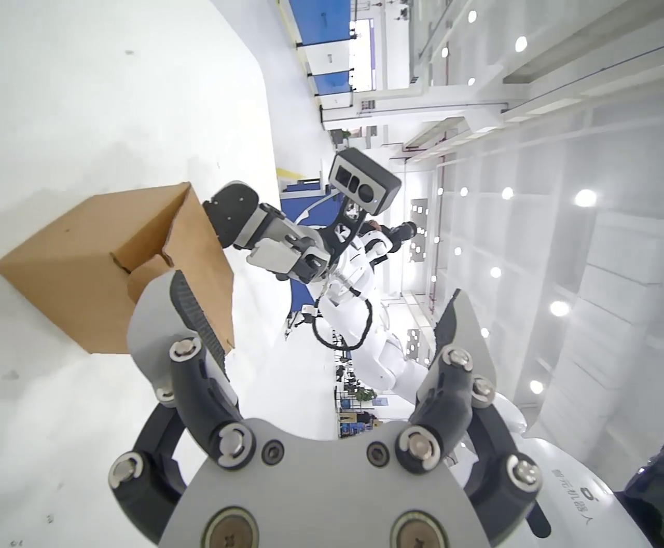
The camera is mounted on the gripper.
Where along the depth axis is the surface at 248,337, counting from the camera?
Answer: About 0.437 metres.
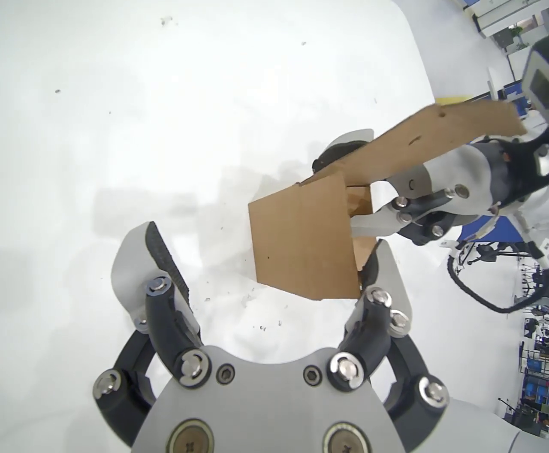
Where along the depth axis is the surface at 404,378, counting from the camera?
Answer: About 0.068 metres.
